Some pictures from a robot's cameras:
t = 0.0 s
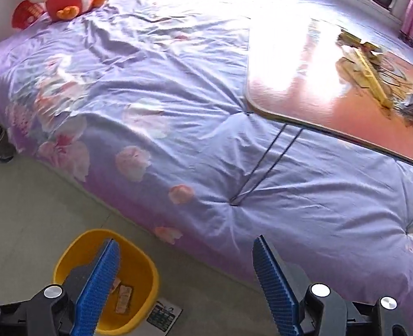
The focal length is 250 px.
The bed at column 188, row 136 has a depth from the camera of 52.7 centimetres.
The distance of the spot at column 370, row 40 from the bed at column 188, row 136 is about 136.3 centimetres.
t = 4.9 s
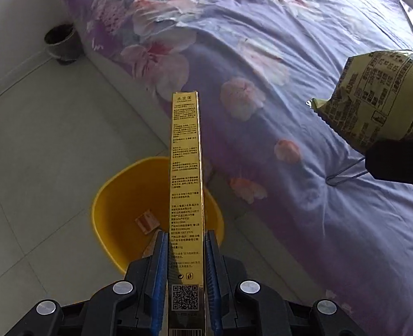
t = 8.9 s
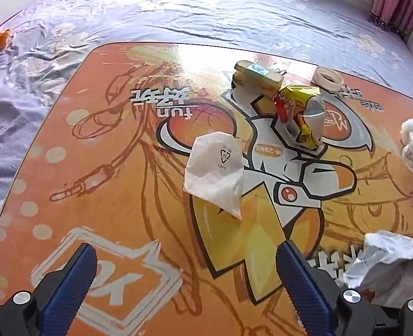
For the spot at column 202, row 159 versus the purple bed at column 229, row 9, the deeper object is the purple bed at column 229, row 9.
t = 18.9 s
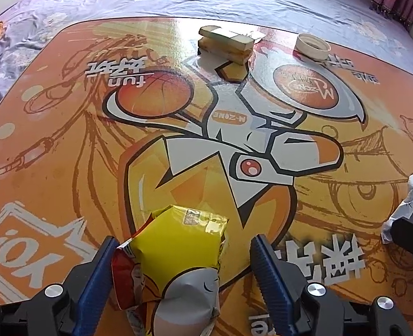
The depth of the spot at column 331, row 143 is 17.0 centimetres.
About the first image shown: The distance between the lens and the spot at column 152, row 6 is 93.5 centimetres.
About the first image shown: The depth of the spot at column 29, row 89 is 54.8 centimetres.
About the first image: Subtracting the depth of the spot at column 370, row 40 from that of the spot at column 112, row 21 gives -28.6 centimetres.
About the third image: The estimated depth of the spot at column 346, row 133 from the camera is 23.2 centimetres.
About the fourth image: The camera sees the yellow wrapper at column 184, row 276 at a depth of 9.0 centimetres.
